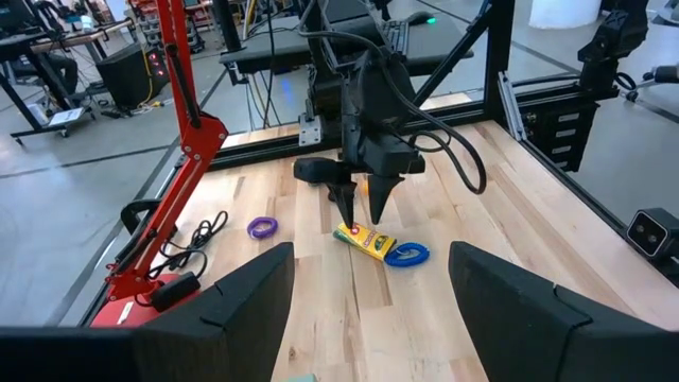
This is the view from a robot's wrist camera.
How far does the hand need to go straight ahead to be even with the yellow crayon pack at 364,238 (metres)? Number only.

0.357

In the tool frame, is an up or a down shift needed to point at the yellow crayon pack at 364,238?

down

